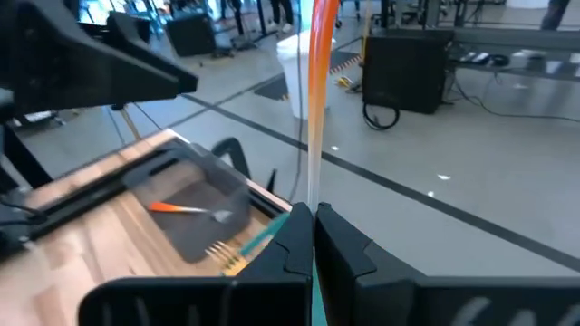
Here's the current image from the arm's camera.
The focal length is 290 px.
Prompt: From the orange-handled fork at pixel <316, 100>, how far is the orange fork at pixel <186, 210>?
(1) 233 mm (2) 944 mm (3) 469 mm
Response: (3) 469 mm

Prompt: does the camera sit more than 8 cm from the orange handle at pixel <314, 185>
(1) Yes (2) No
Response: (1) Yes

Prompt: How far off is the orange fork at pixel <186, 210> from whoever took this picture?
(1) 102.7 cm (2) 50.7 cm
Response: (2) 50.7 cm

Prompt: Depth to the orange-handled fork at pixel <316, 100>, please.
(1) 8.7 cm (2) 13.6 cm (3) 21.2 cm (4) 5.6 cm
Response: (1) 8.7 cm

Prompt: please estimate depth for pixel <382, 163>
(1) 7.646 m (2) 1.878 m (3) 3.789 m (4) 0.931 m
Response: (2) 1.878 m

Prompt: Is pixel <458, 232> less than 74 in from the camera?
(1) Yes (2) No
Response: (1) Yes

